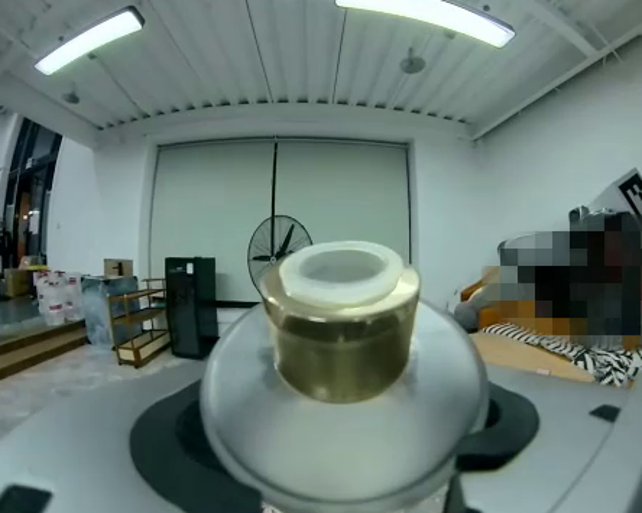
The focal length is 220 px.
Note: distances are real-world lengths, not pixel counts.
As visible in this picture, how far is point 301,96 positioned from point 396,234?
214.8 cm

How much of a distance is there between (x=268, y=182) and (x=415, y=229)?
201.2cm

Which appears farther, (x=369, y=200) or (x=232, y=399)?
(x=369, y=200)

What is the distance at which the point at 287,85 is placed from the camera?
81.74 inches

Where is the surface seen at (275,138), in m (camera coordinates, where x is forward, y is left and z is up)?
(2.690, 0.635, 1.585)

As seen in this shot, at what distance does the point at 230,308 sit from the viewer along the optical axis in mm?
2706

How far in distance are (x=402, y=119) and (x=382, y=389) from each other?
125.72 inches

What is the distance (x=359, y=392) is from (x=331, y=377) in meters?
0.01

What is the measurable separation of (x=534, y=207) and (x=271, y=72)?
3253 millimetres

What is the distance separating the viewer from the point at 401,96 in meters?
2.12

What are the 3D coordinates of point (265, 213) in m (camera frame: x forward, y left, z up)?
(2.731, 0.715, 0.549)

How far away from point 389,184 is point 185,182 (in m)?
2.80

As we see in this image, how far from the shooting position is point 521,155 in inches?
72.23

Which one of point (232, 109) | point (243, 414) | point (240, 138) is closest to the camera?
point (243, 414)

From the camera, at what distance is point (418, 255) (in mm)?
2611

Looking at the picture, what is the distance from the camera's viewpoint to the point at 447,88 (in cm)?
184.9

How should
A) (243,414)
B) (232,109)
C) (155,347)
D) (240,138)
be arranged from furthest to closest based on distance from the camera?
1. (240,138)
2. (232,109)
3. (155,347)
4. (243,414)

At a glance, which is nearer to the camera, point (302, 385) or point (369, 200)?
point (302, 385)

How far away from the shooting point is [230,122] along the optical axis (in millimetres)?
2445

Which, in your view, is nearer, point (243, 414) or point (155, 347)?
point (243, 414)

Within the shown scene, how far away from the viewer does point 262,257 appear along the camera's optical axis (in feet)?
6.86

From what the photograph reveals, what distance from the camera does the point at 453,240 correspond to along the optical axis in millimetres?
2594

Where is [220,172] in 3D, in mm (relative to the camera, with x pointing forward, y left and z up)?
(2703, 1363, 1107)
